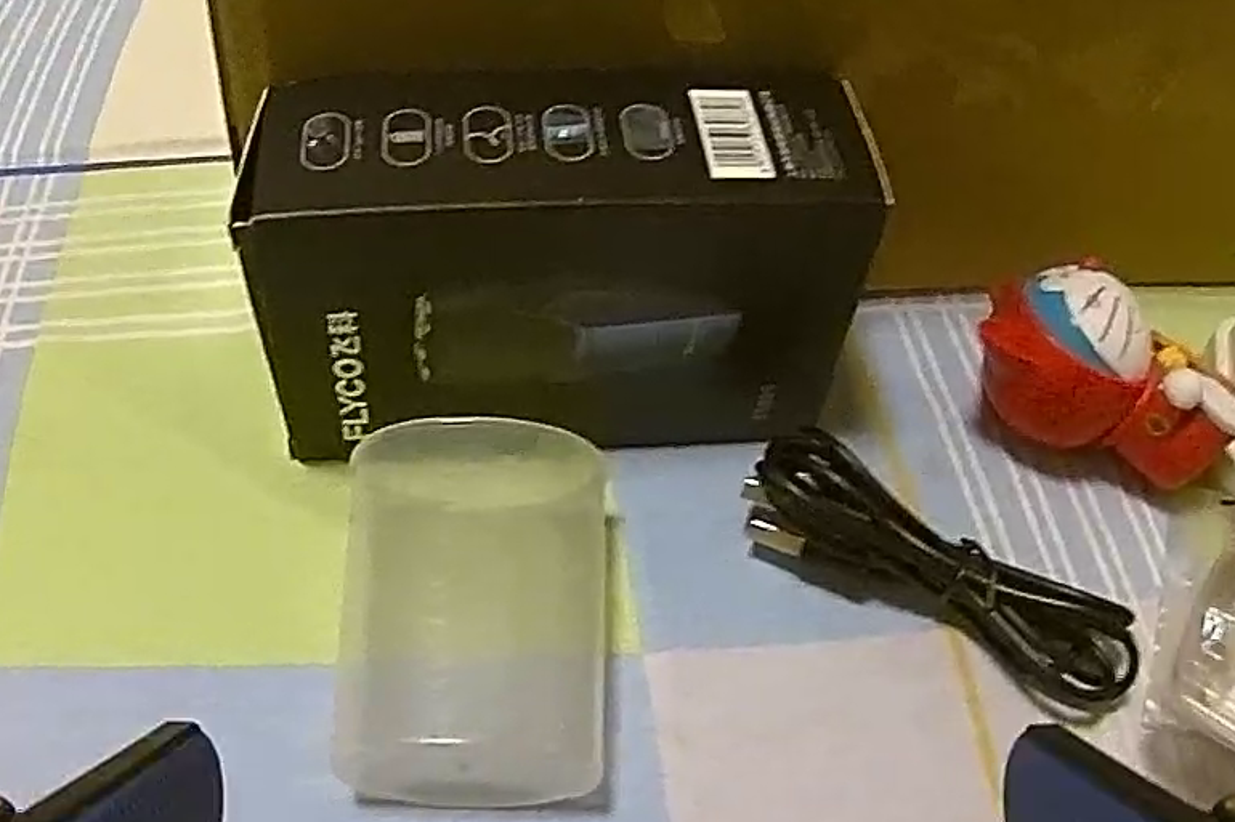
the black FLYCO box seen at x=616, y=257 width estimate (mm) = 79
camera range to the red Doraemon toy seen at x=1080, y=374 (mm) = 265
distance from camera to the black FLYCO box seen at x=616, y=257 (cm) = 23.4
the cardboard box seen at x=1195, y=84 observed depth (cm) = 26.9
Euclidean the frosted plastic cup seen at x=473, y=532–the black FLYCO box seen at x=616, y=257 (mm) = 70
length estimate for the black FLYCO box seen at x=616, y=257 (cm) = 12.6
